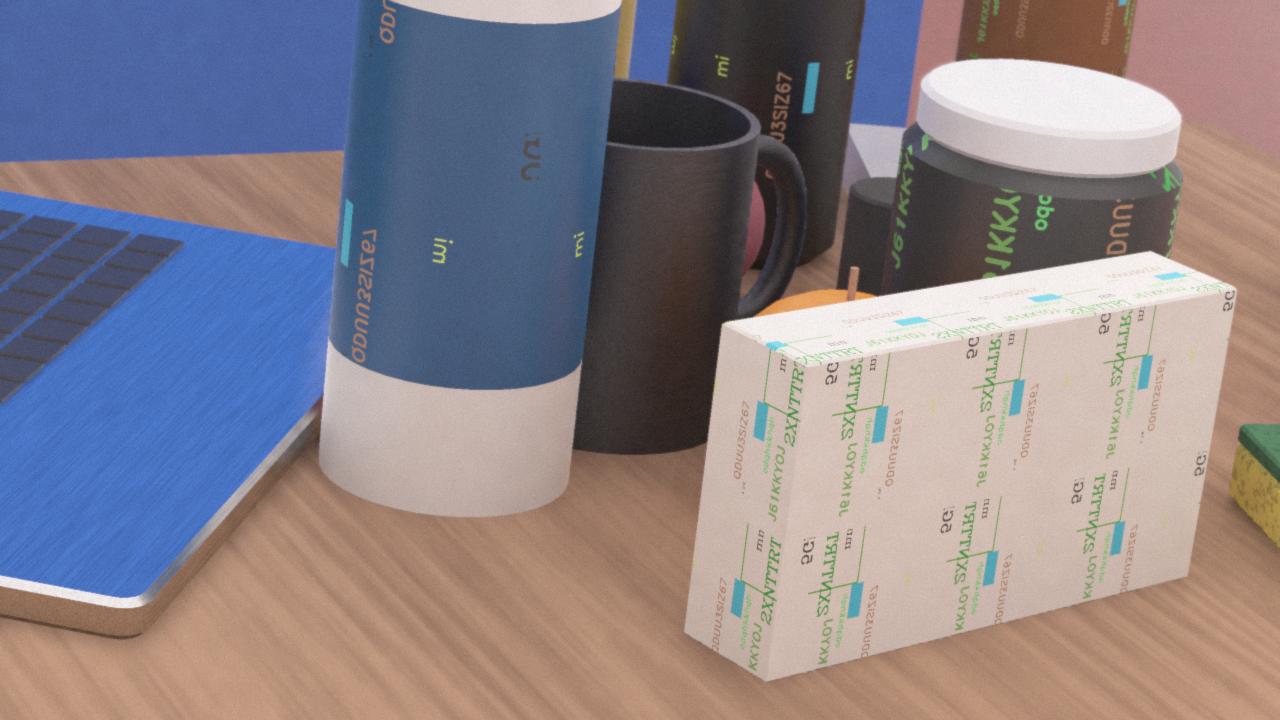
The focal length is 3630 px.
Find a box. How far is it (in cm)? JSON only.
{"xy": [953, 459], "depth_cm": 99.7}
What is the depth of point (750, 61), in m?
1.282
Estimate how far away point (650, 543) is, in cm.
106.3
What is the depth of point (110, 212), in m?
1.258
